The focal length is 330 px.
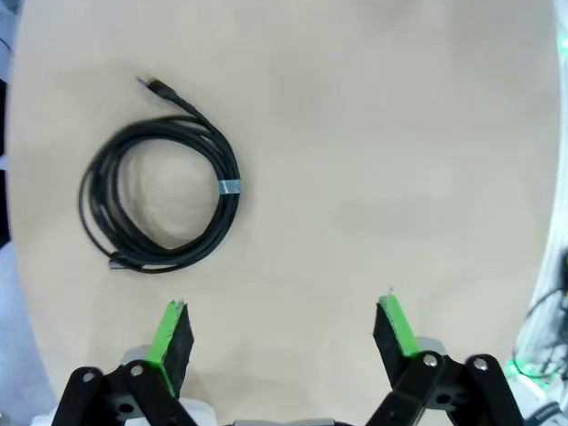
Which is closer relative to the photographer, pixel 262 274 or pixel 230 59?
pixel 230 59

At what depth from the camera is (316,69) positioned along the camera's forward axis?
255mm

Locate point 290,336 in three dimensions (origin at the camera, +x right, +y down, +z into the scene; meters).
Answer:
(0.007, 0.119, 0.304)

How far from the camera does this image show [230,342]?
302mm

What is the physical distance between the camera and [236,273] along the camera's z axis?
287 mm

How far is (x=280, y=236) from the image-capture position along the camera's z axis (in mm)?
282

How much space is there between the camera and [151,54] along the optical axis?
243 millimetres

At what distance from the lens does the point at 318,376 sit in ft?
1.04

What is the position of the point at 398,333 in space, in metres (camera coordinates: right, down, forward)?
(0.041, 0.043, 0.109)

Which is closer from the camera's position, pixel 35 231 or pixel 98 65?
pixel 98 65

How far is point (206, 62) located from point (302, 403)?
0.35m

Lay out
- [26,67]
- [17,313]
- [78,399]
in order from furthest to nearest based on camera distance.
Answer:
[17,313], [26,67], [78,399]

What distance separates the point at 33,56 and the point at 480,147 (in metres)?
0.44

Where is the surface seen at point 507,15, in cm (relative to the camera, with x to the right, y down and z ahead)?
(23.5, -21.1, 24.9)

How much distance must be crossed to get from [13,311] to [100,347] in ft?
5.06

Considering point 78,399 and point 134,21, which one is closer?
point 78,399

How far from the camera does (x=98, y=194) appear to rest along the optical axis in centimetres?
25.2

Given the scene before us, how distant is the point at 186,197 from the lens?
270mm

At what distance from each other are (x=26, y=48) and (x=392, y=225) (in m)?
0.40

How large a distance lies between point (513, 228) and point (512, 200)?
1.25 inches

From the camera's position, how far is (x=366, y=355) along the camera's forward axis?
0.32 metres

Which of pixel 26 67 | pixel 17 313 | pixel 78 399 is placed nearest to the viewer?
pixel 78 399

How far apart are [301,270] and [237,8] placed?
0.23 metres
